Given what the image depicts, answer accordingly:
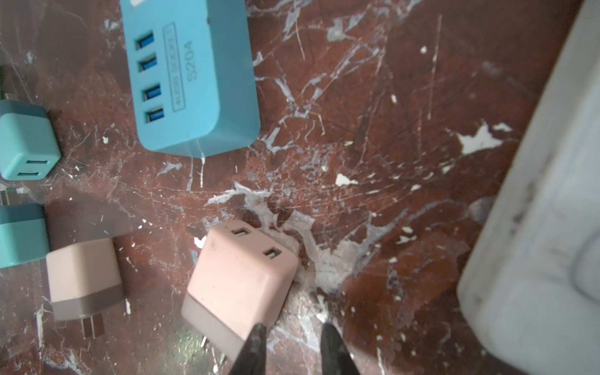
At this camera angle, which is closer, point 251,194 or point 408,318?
point 408,318

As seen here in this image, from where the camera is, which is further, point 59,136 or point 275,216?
point 59,136

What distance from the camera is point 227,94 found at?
0.100m

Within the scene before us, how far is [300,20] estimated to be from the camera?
0.113m

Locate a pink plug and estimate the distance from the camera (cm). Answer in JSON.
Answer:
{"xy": [243, 278], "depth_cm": 9.7}

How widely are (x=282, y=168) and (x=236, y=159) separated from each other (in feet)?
0.090

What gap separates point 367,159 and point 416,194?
0.076 feet

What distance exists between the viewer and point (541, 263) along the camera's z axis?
0.061 m

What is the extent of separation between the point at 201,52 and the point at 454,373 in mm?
155

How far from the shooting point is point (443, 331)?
0.312 ft

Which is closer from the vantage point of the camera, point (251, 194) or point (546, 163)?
point (546, 163)

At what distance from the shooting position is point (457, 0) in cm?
9.2

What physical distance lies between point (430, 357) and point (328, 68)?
0.121 meters

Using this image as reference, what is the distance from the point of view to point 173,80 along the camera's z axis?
10.2cm

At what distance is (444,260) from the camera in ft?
0.310

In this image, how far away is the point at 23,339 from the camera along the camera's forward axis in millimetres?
230

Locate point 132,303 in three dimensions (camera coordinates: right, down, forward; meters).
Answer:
(-0.120, 0.078, 0.164)

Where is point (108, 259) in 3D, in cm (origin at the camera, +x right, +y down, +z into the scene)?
(-13.4, 4.7, 16.1)
